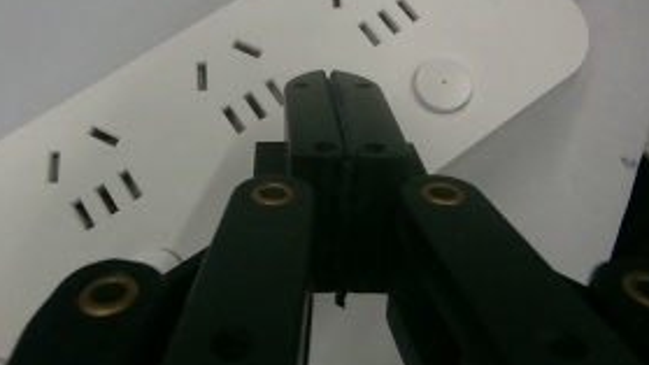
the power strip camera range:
0.14 m
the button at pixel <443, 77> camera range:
0.13 m
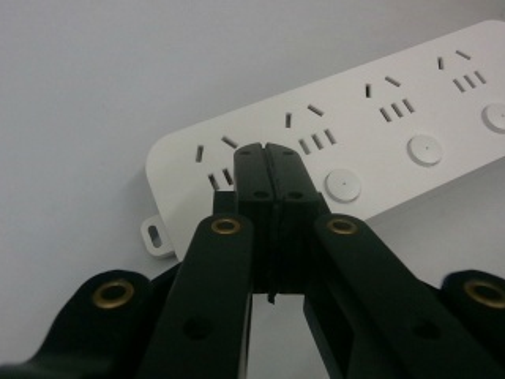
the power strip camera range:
0.15 m
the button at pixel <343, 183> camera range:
0.14 m
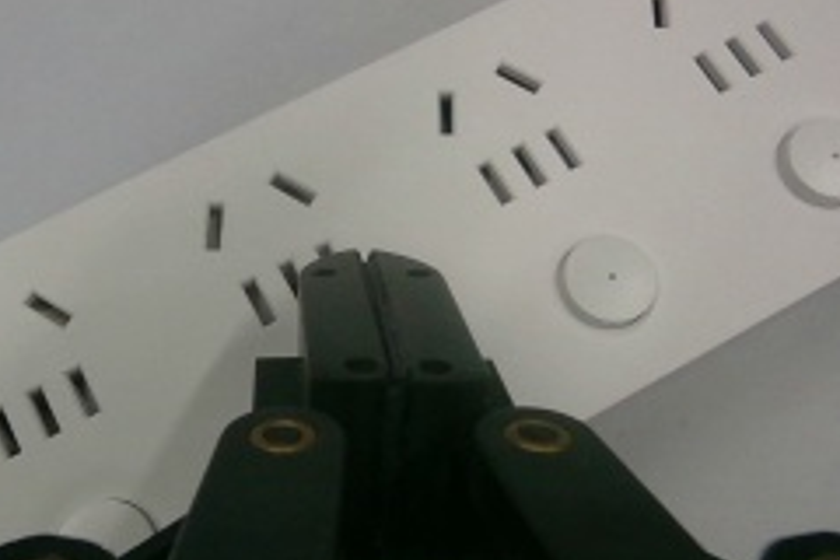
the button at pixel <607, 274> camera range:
0.12 m
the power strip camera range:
0.12 m
